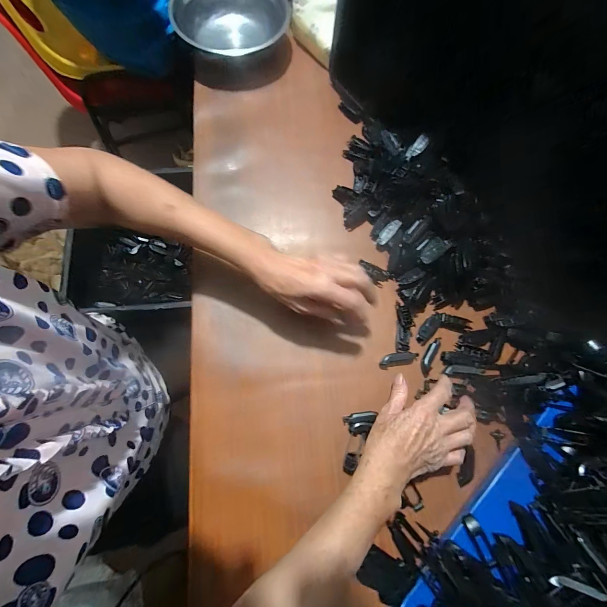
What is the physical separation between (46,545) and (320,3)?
31.78 inches

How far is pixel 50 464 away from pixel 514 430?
0.53 m

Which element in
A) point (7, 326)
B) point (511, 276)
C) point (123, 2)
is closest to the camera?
point (7, 326)

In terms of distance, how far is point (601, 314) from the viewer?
35.6cm

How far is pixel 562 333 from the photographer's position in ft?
1.25

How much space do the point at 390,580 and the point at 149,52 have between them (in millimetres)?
1195

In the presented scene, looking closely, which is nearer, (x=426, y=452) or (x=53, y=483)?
(x=53, y=483)

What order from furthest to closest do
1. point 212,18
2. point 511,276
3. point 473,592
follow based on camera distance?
point 212,18 > point 511,276 > point 473,592

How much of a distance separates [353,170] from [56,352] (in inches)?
18.61

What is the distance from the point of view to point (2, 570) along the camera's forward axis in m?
0.18

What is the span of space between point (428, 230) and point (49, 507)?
51.8cm

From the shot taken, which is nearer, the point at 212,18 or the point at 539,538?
the point at 539,538

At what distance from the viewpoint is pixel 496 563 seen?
0.32 m

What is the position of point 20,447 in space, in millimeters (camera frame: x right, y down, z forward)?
(-207, 105, 200)

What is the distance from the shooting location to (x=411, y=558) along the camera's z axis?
0.33 meters

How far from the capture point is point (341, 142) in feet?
1.60

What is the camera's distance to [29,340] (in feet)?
0.78

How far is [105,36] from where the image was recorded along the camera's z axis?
69.1cm

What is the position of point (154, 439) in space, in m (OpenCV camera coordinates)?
(-0.230, 0.210, 0.421)

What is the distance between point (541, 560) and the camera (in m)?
0.31

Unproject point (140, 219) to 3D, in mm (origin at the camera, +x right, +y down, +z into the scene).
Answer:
(-182, -94, 304)

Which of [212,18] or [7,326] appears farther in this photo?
[212,18]
